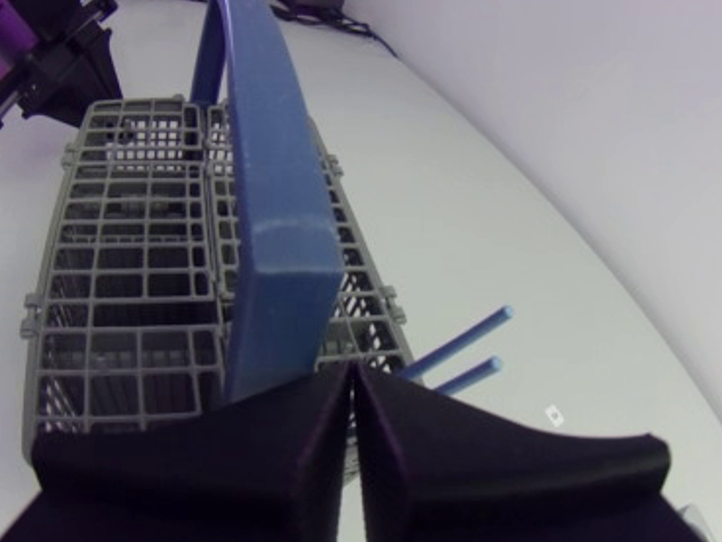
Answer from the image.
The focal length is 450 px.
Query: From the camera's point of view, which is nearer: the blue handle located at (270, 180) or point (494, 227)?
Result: The blue handle located at (270, 180).
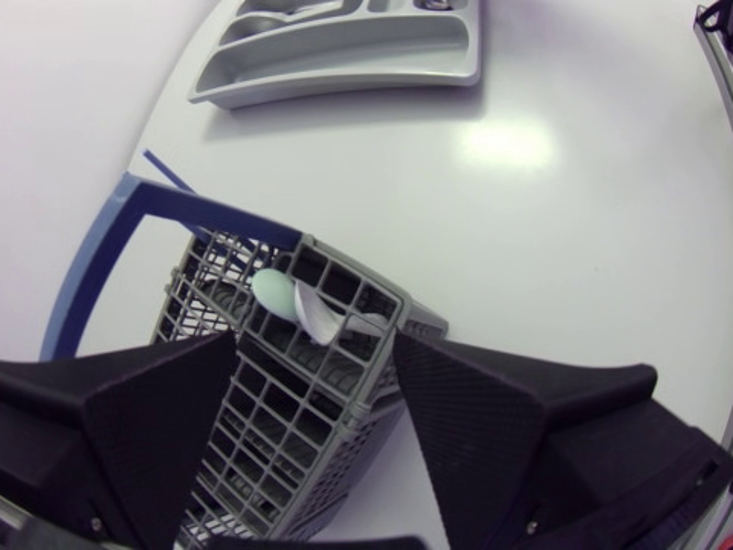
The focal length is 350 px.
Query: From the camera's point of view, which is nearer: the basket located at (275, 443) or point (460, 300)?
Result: The basket located at (275, 443).
